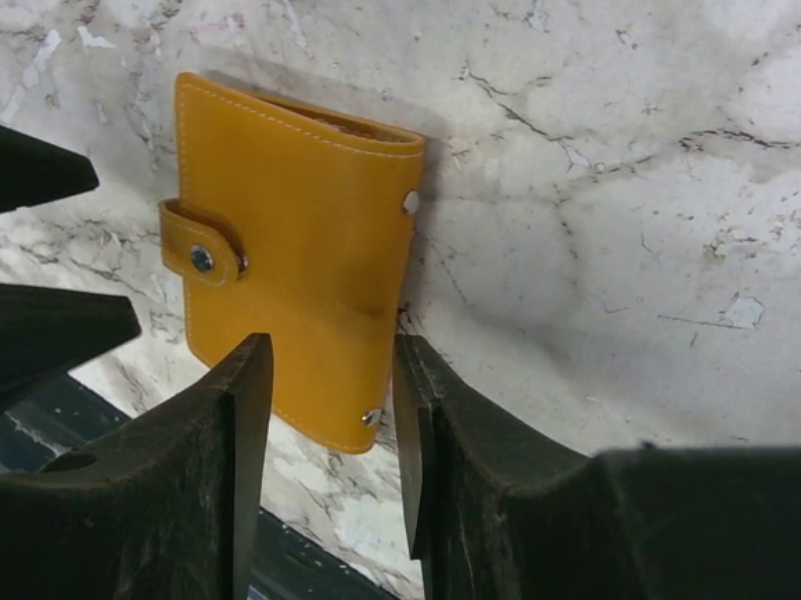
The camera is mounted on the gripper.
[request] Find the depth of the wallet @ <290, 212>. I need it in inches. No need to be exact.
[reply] around 6 inches
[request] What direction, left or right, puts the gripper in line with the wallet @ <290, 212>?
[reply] left
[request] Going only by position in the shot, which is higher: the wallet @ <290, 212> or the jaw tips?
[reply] the wallet @ <290, 212>
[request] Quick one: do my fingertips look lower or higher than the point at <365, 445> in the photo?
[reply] higher
